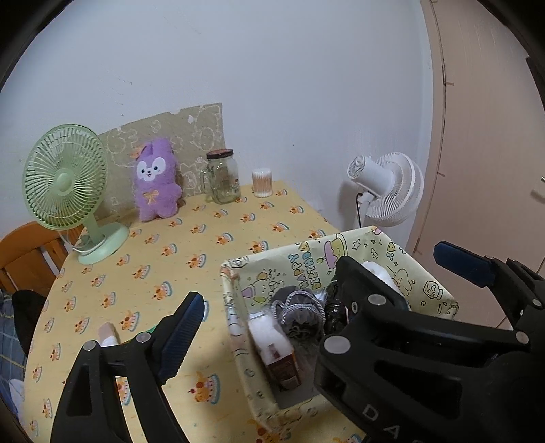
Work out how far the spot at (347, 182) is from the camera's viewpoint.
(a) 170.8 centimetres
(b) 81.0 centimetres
(b) 81.0 centimetres
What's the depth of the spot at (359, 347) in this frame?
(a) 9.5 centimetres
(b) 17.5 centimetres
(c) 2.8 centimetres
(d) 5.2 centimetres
(d) 5.2 centimetres
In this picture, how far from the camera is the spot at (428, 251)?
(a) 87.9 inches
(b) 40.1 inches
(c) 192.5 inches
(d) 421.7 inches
(b) 40.1 inches
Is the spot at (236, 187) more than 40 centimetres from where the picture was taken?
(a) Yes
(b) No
(a) Yes
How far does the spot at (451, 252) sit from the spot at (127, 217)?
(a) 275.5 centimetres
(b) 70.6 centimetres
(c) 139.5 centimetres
(b) 70.6 centimetres
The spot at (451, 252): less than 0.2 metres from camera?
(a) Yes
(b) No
(a) Yes
